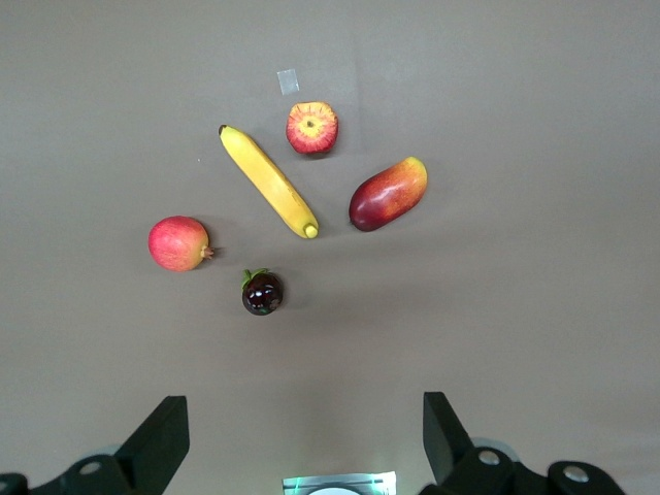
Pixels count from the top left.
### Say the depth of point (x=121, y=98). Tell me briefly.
Depth: 54.8 centimetres.

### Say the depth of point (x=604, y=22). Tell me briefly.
Depth: 51.2 centimetres.

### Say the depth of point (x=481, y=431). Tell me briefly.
Depth: 66.0 centimetres.

